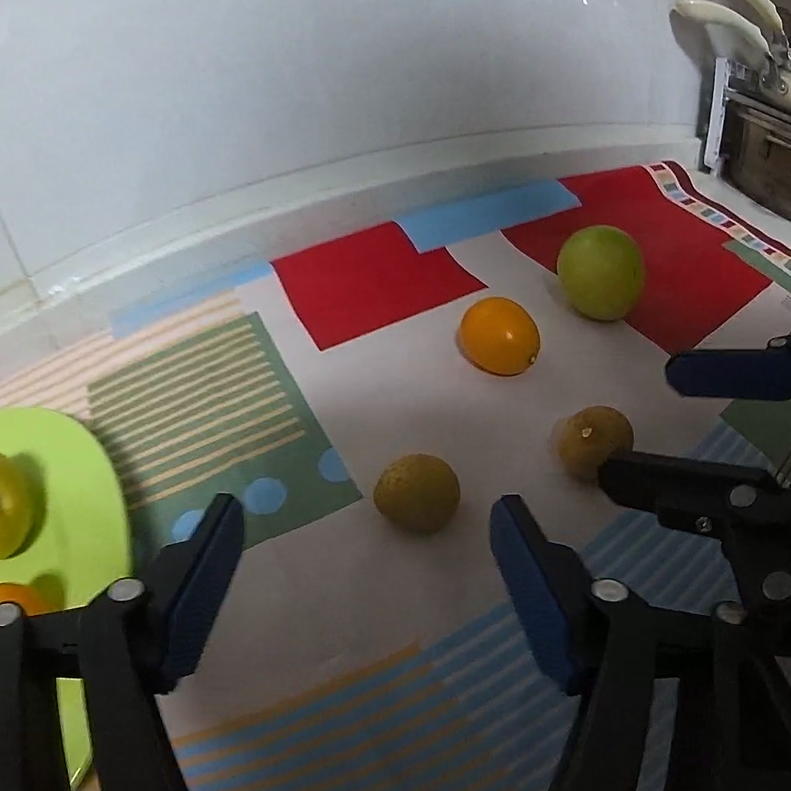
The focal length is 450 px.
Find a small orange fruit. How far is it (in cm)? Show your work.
Pixel: (496, 331)
Edges: (462, 317), (537, 354)
Apparent size = sqrt((537 - 462)^2 + (354 - 317)^2) = 84 px
True size: about 3.6 cm
Depth = focal length * true size / apparent size = 450 * 3.6 / 84 = 19.3 cm
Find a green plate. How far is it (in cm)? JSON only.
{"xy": [79, 547], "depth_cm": 13.7}
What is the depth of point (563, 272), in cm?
21.3
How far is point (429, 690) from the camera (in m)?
0.11
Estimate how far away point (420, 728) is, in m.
0.10
